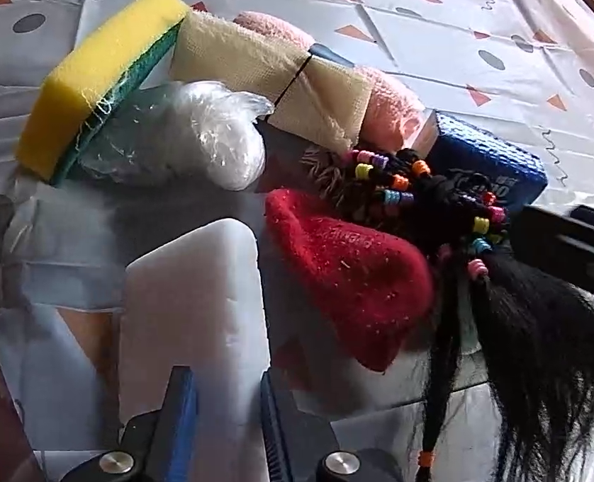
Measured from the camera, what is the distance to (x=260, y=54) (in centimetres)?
20.3

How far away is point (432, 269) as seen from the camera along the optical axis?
176 mm

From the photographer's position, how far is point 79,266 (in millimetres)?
173

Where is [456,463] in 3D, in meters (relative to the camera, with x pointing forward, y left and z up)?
(0.167, -0.074, -0.096)

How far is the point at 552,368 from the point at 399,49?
28.6cm

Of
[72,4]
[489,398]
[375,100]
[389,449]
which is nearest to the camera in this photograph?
[389,449]

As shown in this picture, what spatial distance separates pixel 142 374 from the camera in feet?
0.443

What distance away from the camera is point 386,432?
0.167m

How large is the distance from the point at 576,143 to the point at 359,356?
12.79 inches

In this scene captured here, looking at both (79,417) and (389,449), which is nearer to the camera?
(79,417)

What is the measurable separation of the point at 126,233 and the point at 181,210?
29 mm

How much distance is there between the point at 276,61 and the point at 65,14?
20.1 centimetres

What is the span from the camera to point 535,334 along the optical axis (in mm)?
137

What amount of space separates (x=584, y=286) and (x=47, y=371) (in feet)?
0.640

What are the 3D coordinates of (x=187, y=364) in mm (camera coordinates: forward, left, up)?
(124, 32, -37)

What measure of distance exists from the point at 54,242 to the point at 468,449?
21.1 centimetres

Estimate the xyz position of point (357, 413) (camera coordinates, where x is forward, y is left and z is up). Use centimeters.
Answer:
(16.9, -2.7, -7.0)

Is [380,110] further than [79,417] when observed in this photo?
Yes

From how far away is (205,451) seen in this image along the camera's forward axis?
11.1cm

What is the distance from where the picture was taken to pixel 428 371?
0.614ft

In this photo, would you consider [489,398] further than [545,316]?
Yes

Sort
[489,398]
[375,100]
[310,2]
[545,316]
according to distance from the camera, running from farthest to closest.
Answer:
[310,2] → [375,100] → [489,398] → [545,316]

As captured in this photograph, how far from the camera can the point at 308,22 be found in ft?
1.063
